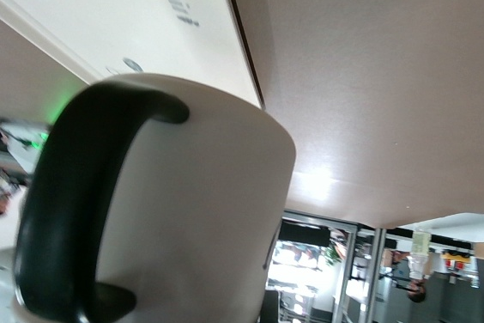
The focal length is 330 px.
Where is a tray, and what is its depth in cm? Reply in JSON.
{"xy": [129, 19], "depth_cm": 27.3}
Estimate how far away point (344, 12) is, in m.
0.221
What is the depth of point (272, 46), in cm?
27.6
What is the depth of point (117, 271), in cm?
8.9
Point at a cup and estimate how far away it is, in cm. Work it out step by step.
Position in the image: (189, 225)
Edge pixels: (26, 194), (269, 246)
Size in pixels = √((269 - 26)² + (246 - 194)²) = 249 px
Real size ≈ 7.2 cm
Distance from the camera = focal length × real size / size in pixels = 330 × 7.2 / 249 = 9.5 cm
